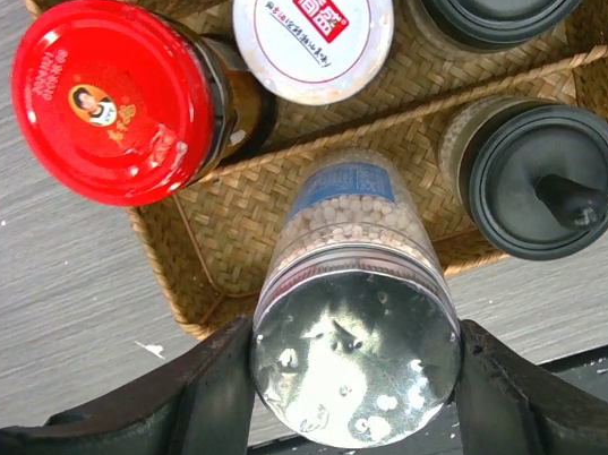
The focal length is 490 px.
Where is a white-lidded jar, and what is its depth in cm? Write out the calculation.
Location: (313, 37)
Endpoints: (239, 50), (388, 50)
Size in the image = 388 - 239 = 149 px
Physical size ≈ 5.7 cm
Distance = focal length × physical size / size in the image = 490 × 5.7 / 149 = 18.7 cm
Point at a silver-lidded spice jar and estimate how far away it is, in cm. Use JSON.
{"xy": [356, 354], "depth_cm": 12.5}
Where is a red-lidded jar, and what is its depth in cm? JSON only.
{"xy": [143, 102], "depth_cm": 15.6}
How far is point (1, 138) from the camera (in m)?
0.30
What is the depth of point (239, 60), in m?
0.22
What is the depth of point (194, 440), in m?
0.09
